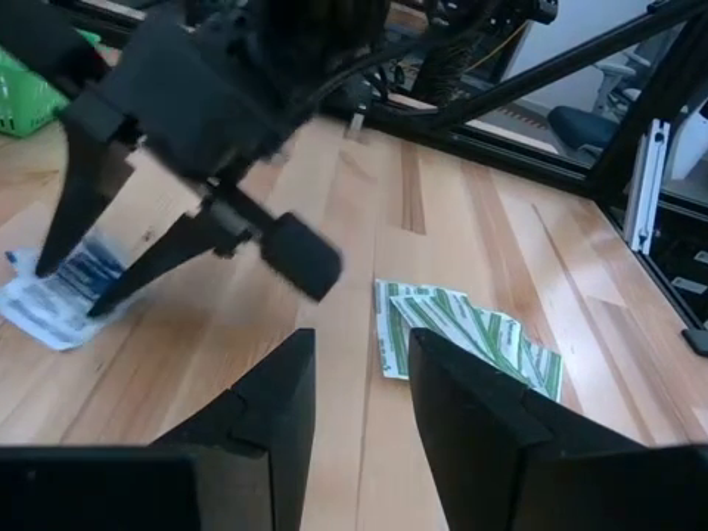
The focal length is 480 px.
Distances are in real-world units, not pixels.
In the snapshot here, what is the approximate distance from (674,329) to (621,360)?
9.6cm

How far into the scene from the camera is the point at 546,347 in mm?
324

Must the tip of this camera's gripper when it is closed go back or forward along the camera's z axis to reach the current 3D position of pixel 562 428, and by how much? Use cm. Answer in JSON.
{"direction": "back", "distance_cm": 4.6}

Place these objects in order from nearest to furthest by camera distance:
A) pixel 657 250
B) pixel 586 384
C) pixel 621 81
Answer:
1. pixel 586 384
2. pixel 657 250
3. pixel 621 81

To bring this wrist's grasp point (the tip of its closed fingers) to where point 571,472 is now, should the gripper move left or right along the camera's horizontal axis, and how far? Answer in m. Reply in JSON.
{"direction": "right", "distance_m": 0.020}

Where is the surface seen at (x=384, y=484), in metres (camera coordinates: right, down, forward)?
(0.013, 0.095, 0.206)

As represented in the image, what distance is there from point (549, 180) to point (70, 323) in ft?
1.78

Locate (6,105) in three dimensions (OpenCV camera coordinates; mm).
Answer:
(-238, -110, 310)

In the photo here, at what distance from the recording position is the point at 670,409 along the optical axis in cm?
31.5

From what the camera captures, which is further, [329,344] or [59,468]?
[329,344]

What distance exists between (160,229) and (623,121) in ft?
1.69

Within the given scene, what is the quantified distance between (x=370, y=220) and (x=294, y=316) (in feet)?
0.47

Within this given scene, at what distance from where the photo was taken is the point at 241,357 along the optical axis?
23.7 centimetres

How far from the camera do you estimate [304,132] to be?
0.50m

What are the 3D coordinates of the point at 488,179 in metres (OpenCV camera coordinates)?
(0.152, -0.098, 0.553)

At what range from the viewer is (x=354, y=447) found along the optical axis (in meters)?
0.22

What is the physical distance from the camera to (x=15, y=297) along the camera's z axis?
218 millimetres

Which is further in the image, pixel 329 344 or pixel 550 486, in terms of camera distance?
pixel 329 344

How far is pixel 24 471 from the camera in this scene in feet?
0.11

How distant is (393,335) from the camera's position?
0.28m

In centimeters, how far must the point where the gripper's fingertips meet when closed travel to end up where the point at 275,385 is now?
3.8

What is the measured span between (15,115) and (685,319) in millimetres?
549

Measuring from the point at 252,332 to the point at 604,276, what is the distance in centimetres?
33.6

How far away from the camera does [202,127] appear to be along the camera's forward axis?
171 millimetres

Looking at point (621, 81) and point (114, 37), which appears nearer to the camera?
point (114, 37)

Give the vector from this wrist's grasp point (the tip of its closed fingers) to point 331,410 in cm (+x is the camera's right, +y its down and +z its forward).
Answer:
(-1.4, 5.0, 11.9)

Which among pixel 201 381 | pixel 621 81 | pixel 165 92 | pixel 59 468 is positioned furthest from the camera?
pixel 621 81
